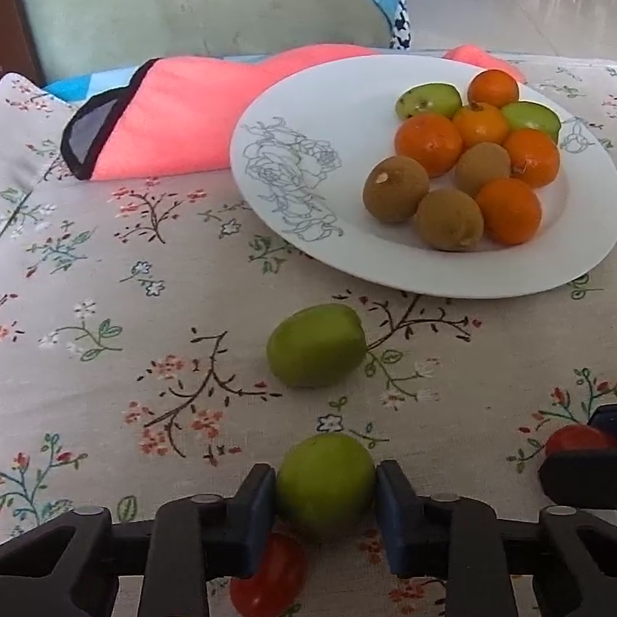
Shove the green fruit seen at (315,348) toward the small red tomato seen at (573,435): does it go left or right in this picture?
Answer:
Right.
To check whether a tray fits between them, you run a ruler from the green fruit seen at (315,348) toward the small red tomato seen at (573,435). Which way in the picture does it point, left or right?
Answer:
Right.
